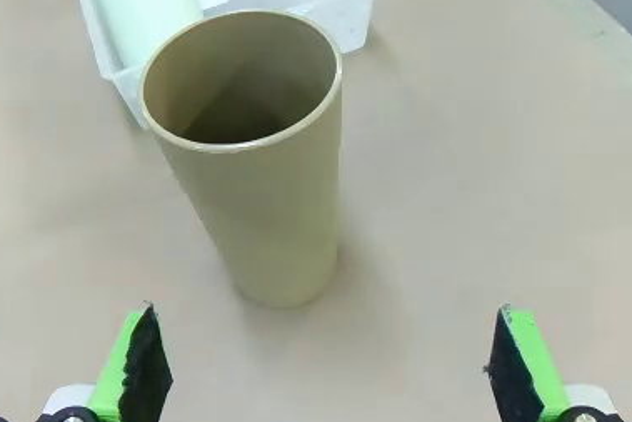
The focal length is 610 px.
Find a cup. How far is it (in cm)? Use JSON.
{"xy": [244, 89], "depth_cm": 30.0}
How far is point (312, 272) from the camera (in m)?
0.325
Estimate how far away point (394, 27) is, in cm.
50.7
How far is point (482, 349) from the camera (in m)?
0.322
